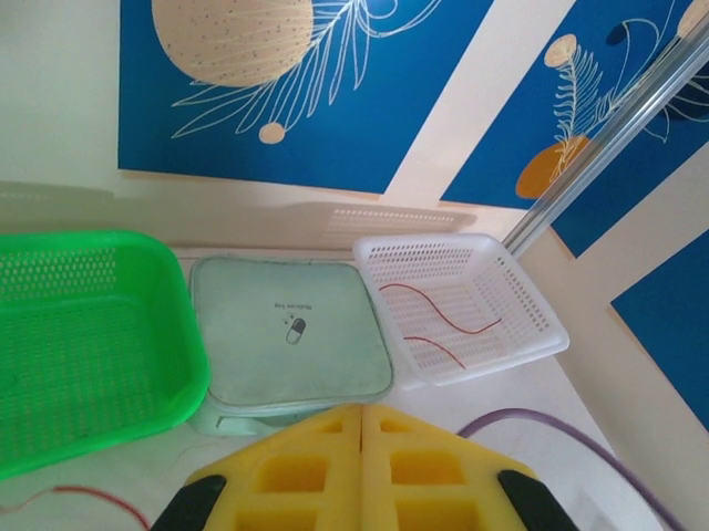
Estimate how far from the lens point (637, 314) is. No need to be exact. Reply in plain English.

Its depth is about 79 centimeters.

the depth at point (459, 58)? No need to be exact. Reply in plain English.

60 centimeters from the camera.

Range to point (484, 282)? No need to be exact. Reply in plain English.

It's 87 centimeters away.

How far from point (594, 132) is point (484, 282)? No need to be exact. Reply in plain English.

It's about 35 centimeters.

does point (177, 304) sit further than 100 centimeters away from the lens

No

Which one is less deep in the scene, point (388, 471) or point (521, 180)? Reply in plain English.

Point (388, 471) is closer.

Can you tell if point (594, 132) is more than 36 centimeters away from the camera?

Yes

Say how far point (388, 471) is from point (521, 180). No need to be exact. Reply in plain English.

About 89 centimeters, straight-line.

